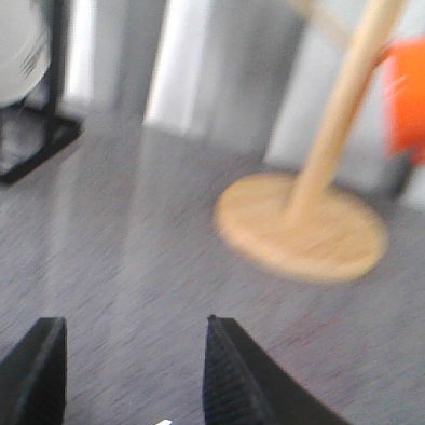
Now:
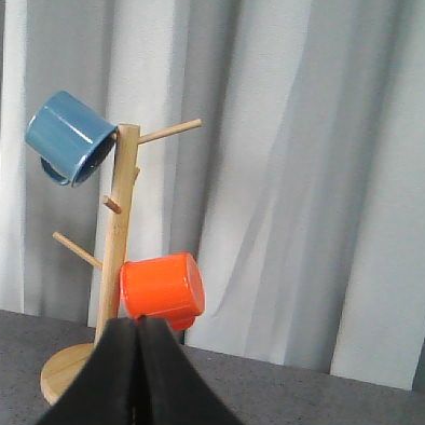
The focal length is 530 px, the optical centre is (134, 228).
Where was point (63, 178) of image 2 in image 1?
out of view
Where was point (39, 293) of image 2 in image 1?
[209, 109]
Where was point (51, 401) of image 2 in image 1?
[234, 239]
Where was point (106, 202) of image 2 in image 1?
out of view
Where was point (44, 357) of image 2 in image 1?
[217, 187]
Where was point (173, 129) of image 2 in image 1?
out of view
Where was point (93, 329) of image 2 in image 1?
[277, 164]
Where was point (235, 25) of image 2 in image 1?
out of view
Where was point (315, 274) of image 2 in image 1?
out of view
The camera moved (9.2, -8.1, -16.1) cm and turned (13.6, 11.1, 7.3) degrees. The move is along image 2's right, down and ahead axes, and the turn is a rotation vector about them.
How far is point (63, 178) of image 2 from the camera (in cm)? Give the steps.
In image 1: out of view, so can't triangulate
Estimated depth ≈ 56.0 cm
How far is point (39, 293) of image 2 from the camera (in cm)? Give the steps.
In image 1: (209, 109)
Lens distortion: small
Corrected for the turn = (209, 109) rotated by (-13.6, -11.1, -7.3) degrees = (98, 235)
Parallax in x = 98 - 39 = 59 px
Pixels from centre = 98 - 134 = -36 px
Depth = (focal length * move right - pixels from centre * move ahead) / parallax = (530 * 9.2 - (-36) * (-16.1)) / 59 = (4876 - 579.6) / 59 = 4296.4 / 59 = 72.8 cm
